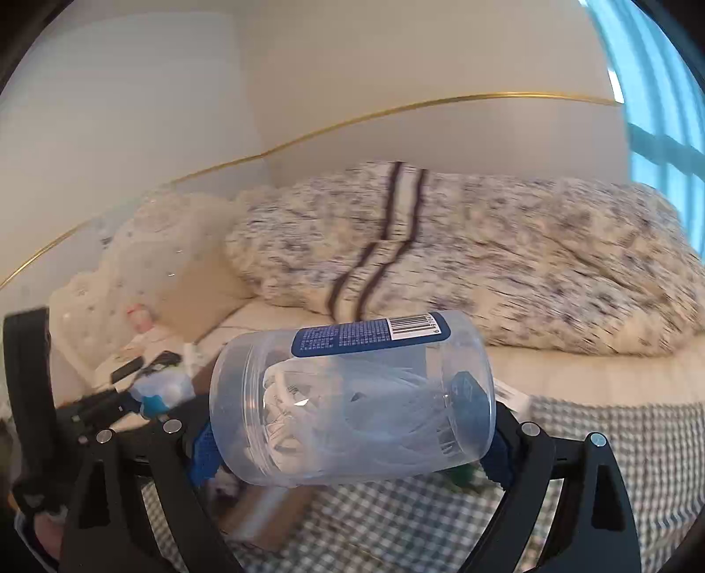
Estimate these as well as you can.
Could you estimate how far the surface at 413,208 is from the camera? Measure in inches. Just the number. 33.9
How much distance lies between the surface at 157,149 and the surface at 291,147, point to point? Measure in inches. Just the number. 32.5
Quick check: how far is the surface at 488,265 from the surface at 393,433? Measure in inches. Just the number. 25.8
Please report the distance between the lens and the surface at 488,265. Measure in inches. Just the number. 24.6
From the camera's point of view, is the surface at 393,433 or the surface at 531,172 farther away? surface at 531,172
